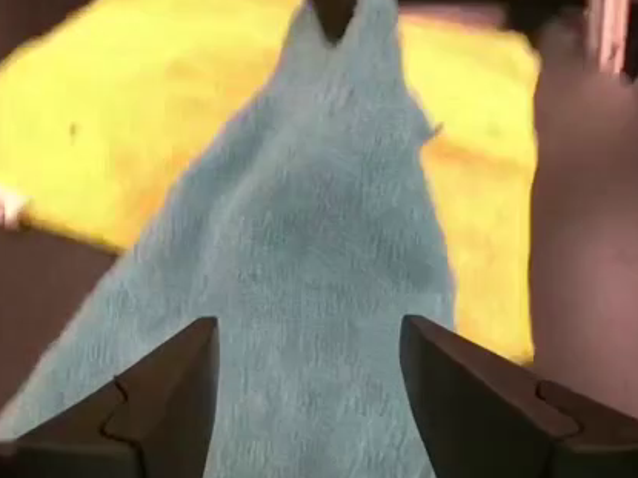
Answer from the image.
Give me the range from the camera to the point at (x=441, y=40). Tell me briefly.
Close to 0.385 m.
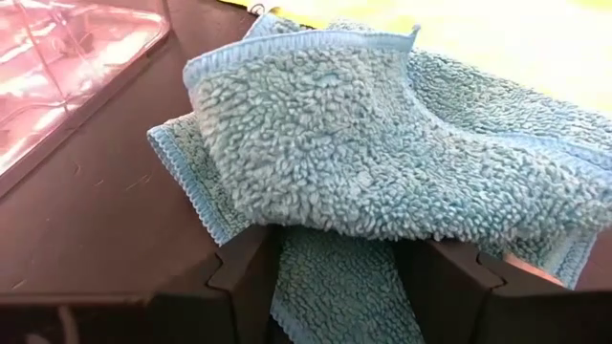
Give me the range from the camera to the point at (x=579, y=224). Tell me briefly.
Close to 0.089 m.
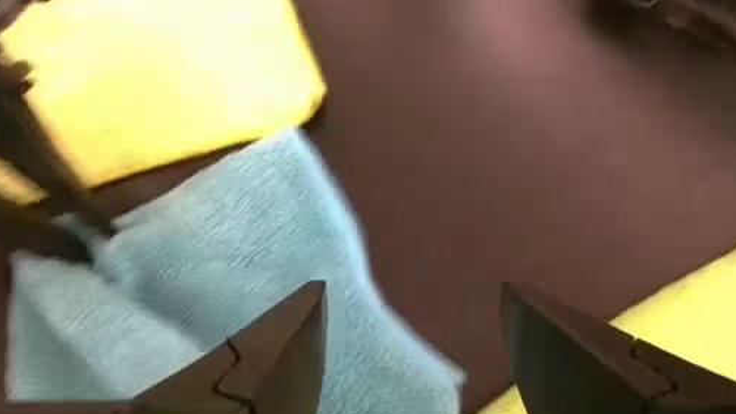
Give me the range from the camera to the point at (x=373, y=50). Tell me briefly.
Close to 0.277 m.
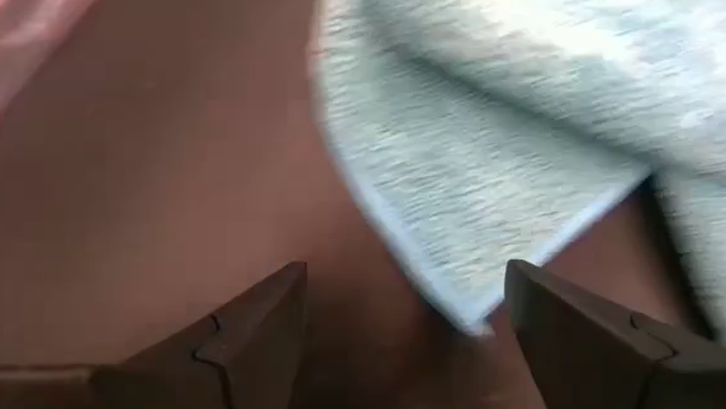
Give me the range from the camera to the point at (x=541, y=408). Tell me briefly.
Close to 0.129 m.
